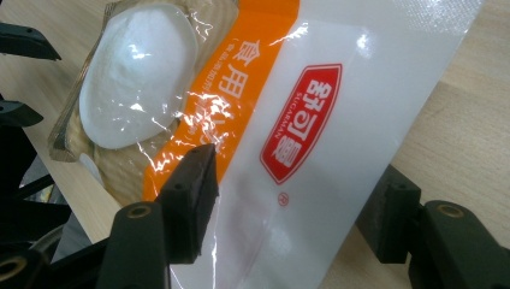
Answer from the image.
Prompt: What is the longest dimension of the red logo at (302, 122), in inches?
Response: 1.9 in

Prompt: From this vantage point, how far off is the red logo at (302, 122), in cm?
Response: 10.0 cm

